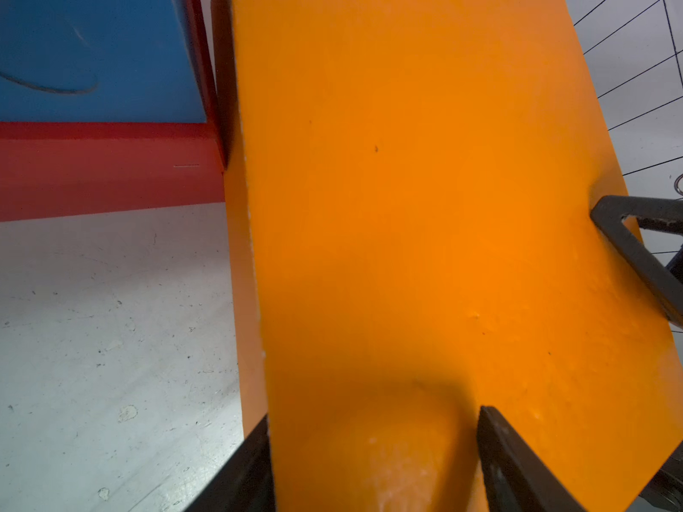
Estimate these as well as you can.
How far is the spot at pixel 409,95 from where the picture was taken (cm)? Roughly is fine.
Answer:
10 cm
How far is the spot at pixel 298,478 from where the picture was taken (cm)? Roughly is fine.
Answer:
7 cm
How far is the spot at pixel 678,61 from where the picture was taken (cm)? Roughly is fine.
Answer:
39 cm
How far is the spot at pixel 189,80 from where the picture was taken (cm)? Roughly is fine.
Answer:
12 cm
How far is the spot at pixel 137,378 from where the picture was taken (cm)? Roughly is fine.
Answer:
23 cm
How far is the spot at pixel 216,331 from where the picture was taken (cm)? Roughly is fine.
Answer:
24 cm
